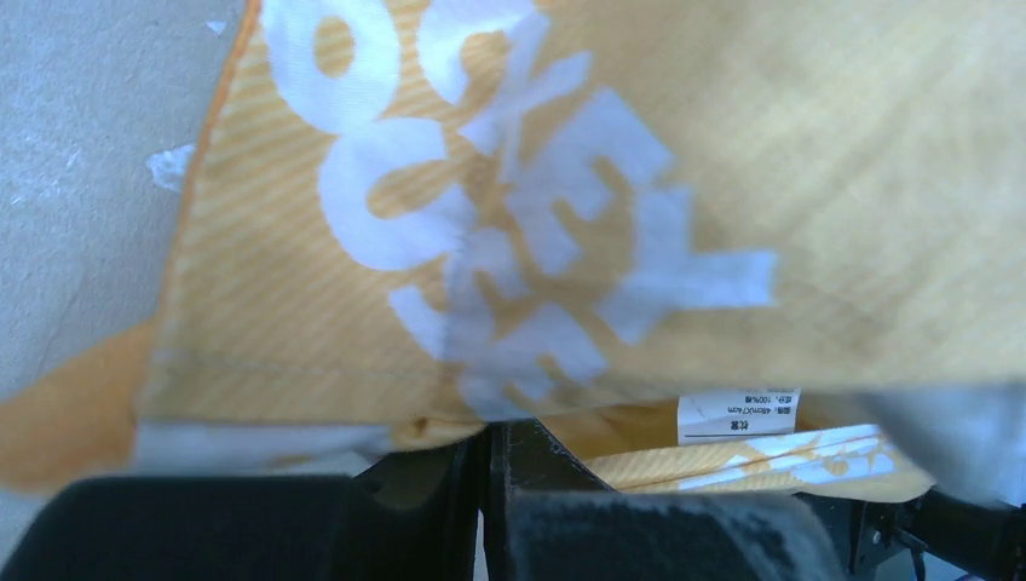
Camera-to-white care label range, in centimetres?
16 centimetres.
i wonder if the white care label is wider than 3 centimetres
No.
